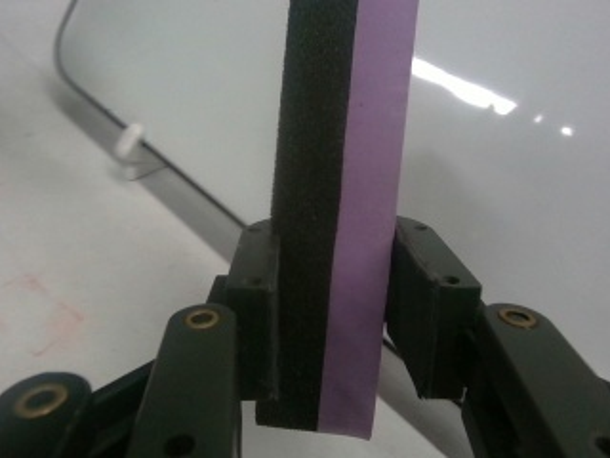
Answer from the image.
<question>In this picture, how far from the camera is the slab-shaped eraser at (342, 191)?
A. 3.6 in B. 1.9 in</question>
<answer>A. 3.6 in</answer>
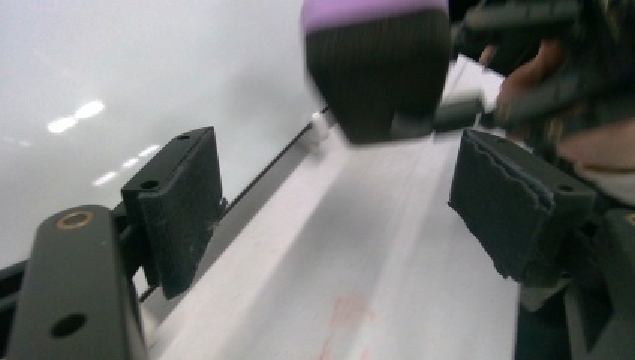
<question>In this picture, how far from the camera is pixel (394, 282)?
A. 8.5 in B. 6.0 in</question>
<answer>A. 8.5 in</answer>
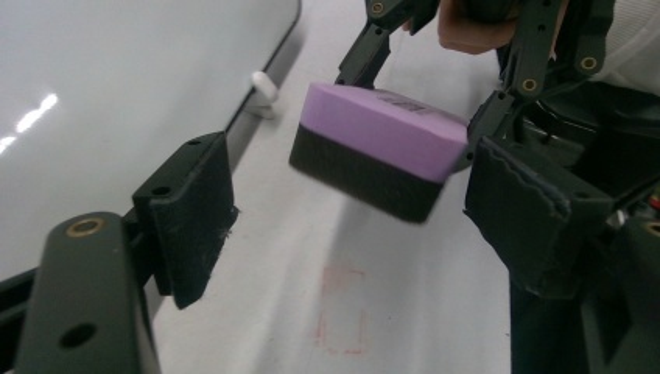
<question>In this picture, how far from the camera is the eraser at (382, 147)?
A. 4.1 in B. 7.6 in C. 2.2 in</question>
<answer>A. 4.1 in</answer>
